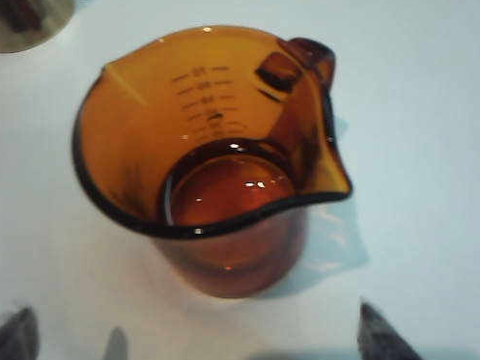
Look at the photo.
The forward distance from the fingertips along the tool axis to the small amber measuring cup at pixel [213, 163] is 0.062 m.
